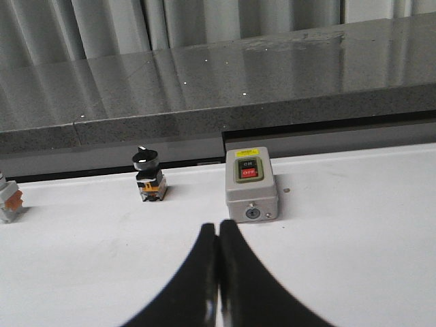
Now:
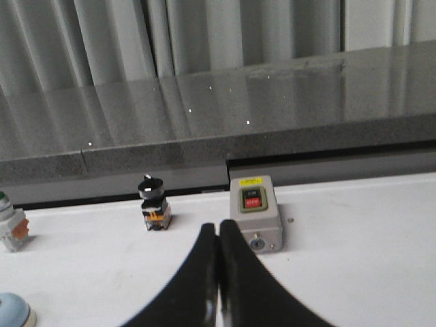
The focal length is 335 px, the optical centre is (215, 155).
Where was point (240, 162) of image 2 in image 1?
[237, 134]
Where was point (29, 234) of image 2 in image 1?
[23, 205]
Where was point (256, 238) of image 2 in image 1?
[252, 207]
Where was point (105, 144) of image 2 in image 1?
[98, 116]
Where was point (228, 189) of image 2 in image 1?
[224, 161]
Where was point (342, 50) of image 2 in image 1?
[342, 23]
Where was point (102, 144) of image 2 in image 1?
[95, 116]
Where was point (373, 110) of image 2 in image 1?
[372, 80]
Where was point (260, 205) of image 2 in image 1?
[256, 175]
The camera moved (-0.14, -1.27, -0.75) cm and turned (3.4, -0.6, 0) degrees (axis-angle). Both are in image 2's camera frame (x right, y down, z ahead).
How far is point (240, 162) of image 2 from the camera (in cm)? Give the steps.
Same point in image 1: (237, 134)
Lens distortion: small
With the camera's turn undone = (237, 134) rotated by (-3.4, 0.6, 0) degrees = (240, 154)
Disparity in y = 154 - 162 = -8 px, too small to triangulate
Depth by eye ≈ 53.4 cm
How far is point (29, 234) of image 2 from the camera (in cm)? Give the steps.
Same point in image 1: (23, 205)
Lens distortion: small
With the camera's turn undone = (23, 205) rotated by (-3.4, 0.6, 0) degrees = (26, 225)
Disparity in y = 225 - 234 = -9 px, too small to triangulate
Depth by eye ≈ 50.8 cm
